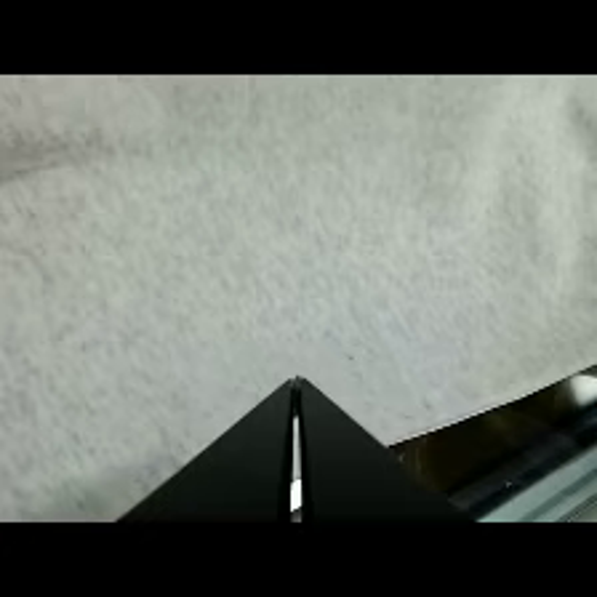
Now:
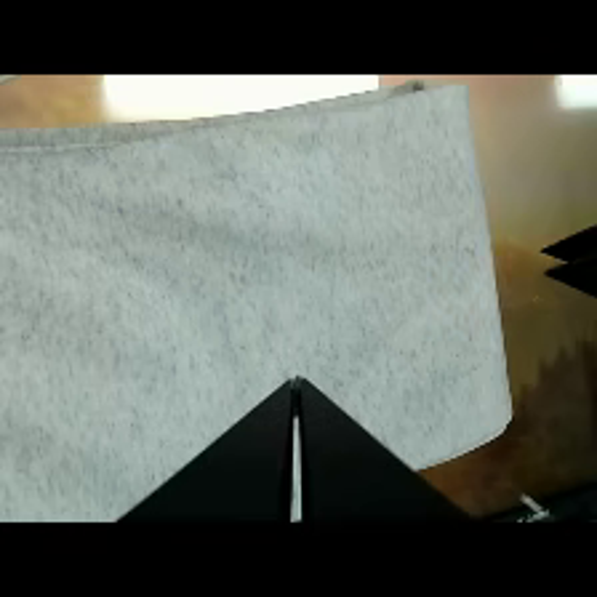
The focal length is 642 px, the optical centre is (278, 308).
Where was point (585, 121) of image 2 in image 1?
out of view
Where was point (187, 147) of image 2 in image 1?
out of view
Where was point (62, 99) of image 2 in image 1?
out of view
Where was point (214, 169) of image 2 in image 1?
out of view
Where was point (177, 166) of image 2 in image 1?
out of view
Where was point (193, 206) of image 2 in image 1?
out of view
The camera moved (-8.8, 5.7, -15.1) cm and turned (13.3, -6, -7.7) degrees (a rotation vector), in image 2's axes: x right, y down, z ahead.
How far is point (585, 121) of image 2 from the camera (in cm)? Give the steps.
In image 1: out of view, so can't triangulate
Depth ≈ 45.1 cm
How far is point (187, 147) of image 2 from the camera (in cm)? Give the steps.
In image 1: out of view, so can't triangulate
Depth ≈ 32.1 cm
